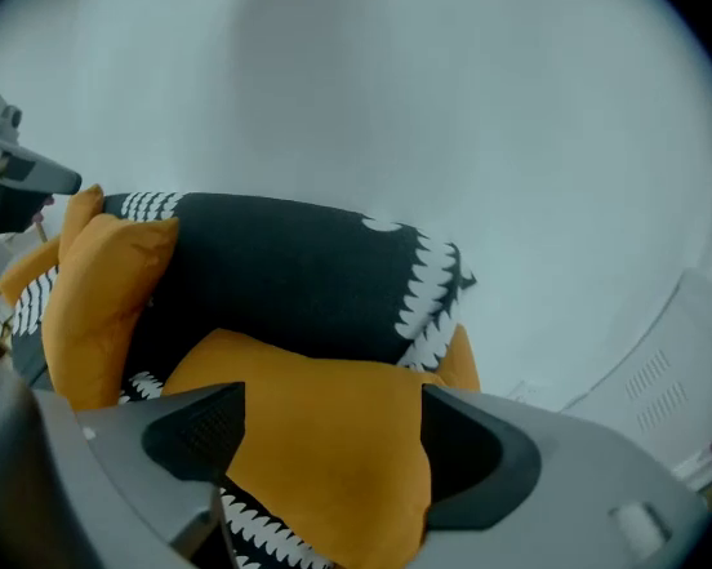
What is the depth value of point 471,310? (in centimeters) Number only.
29.3
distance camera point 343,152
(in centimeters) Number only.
22.6
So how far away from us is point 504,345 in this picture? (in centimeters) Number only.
31.3
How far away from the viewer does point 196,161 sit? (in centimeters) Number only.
26.2
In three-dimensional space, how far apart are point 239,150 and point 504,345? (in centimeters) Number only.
56.6
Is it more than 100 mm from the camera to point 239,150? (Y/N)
Y
